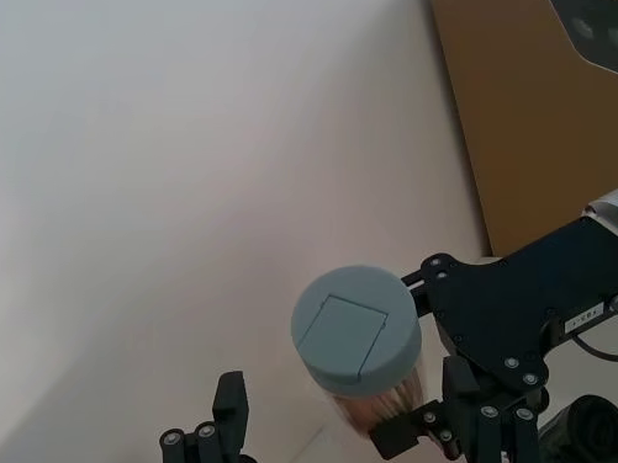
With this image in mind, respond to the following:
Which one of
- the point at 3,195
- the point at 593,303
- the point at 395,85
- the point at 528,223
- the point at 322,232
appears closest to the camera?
the point at 593,303

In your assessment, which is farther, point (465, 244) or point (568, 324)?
point (465, 244)

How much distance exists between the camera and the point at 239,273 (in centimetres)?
53.9

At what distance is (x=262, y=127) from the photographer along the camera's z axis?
1.852 ft

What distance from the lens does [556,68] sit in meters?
0.666

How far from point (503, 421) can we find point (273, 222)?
1.431 feet

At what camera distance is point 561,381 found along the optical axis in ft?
1.682

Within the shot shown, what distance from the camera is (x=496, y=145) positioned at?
30.91 inches

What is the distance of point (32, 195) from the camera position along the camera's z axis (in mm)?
400

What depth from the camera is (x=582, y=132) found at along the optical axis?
0.679m

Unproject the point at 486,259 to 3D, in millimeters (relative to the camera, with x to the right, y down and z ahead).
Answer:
(339, 53, 917)

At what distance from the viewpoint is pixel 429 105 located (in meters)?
0.807

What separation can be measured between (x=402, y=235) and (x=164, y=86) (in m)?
0.418

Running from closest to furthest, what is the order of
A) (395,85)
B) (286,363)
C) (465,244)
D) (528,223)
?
(286,363) < (395,85) < (528,223) < (465,244)

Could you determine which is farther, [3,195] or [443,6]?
[443,6]

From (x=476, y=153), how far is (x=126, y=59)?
584 mm

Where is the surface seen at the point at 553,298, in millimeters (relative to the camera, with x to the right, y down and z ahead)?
(115, 32, 225)

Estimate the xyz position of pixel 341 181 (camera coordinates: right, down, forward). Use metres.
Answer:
(0.043, -0.067, 0.654)

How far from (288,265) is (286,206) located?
0.234 ft

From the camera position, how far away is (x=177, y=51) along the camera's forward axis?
0.490 m

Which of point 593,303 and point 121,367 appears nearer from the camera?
point 593,303

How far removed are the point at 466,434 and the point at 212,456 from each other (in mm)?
83

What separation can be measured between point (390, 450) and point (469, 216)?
73.7 centimetres
